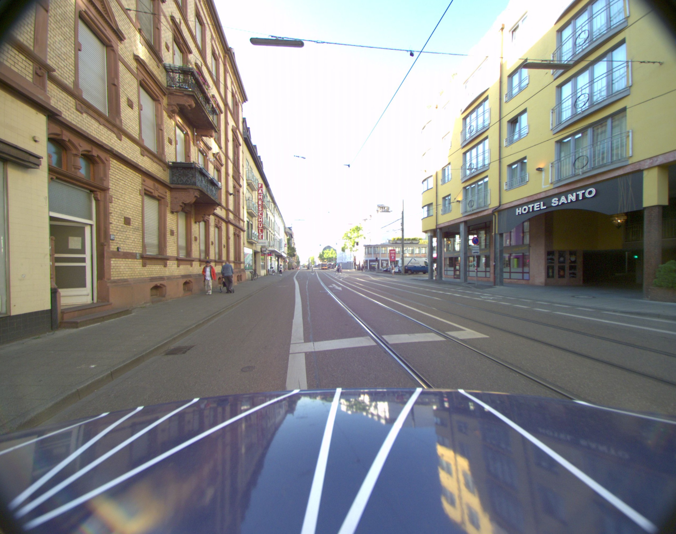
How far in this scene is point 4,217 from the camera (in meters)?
4.15

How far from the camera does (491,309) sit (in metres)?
8.60

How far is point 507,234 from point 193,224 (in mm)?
21180

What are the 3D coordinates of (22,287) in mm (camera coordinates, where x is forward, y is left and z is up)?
(4405, 5877, -327)

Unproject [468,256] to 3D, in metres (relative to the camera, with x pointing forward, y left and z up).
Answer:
(19.20, -10.42, 1.03)

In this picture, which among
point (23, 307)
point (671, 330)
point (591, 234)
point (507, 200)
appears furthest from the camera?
point (591, 234)

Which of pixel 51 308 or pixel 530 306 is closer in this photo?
pixel 51 308

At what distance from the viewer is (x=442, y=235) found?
22501mm

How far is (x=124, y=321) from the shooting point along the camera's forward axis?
6.49 m

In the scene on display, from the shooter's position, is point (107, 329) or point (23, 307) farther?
point (107, 329)

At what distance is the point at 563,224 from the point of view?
15.5m

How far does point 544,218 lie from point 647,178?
690 centimetres

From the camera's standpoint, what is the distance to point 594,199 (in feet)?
34.1

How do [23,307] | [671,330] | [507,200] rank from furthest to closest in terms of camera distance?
[507,200], [671,330], [23,307]

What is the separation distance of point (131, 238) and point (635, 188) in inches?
714

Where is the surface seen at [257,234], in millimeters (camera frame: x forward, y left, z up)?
(25583, 8774, 3779)

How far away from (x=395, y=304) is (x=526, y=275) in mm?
13086

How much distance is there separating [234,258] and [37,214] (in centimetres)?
1430

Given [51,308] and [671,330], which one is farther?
[671,330]

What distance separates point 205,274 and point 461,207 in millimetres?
18557

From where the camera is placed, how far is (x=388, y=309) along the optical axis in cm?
871

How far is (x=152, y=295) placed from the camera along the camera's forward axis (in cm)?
873

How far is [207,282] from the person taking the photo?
37.8 feet
